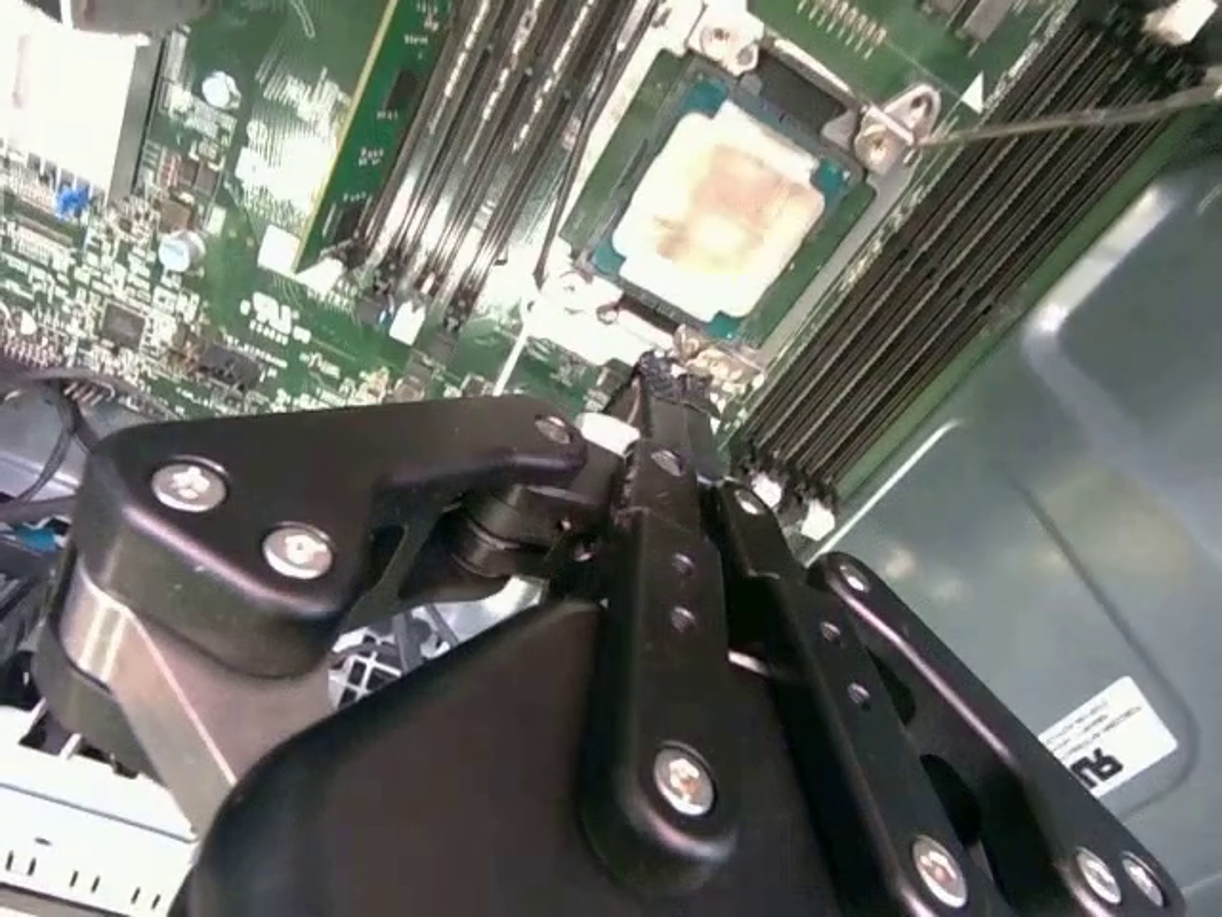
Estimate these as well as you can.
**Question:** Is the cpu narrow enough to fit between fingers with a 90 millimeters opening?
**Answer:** Yes.

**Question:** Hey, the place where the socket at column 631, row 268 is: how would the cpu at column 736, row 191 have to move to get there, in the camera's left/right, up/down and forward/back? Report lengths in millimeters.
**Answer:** 26 left, 16 down and 12 forward

